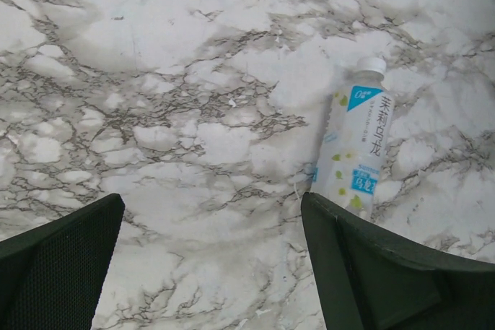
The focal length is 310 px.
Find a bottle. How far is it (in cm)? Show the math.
Location: (352, 151)
Edges: (326, 127), (386, 141)
Span in pixels = sqrt((386 - 326)**2 + (141 - 127)**2) = 62 px
Real span ~ 5.8 cm
Depth = focal length * real span / span in pixels = 310 * 5.8 / 62 = 29.0 cm
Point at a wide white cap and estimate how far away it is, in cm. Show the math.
Location: (369, 63)
Edges: (357, 62), (386, 67)
Span in pixels = sqrt((386 - 357)**2 + (67 - 62)**2) = 29 px
Real span ~ 2.9 cm
Depth = focal length * real span / span in pixels = 310 * 2.9 / 29 = 31.0 cm
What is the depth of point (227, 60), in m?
0.311
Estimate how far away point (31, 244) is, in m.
0.084
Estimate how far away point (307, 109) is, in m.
0.347
